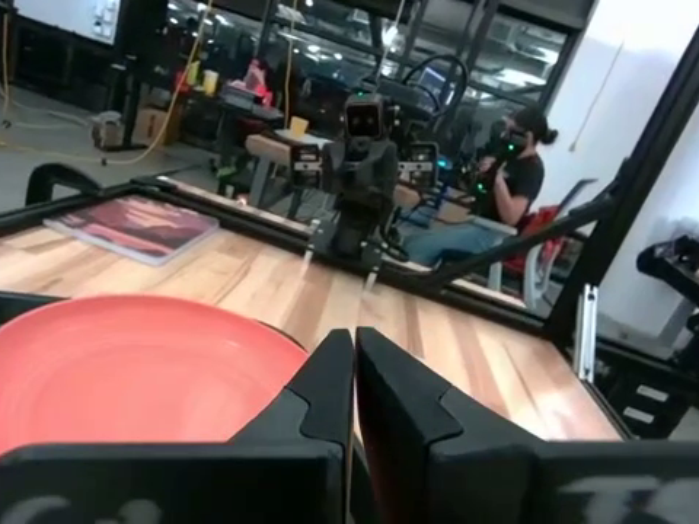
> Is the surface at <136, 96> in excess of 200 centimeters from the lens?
Yep
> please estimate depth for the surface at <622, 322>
About 451.2 centimeters
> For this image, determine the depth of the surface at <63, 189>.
About 65.7 centimeters
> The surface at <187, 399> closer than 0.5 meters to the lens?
Yep
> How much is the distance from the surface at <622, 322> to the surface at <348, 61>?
About 350.4 centimeters
